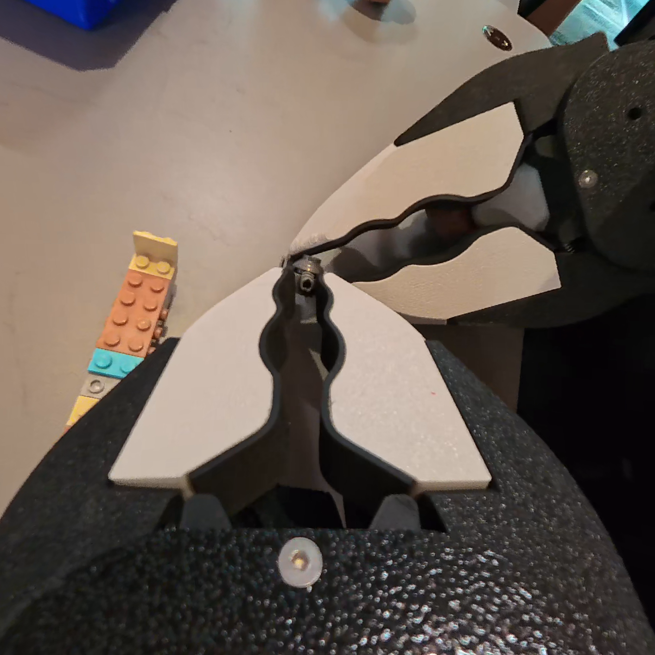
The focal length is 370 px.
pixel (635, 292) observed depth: 5.3 inches.
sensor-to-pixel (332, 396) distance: 3.1 inches.
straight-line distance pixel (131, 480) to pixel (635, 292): 6.3 inches.
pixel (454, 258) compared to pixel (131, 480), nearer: Pixel (131, 480).
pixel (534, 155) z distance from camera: 5.2 inches.
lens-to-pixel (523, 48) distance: 14.7 inches.
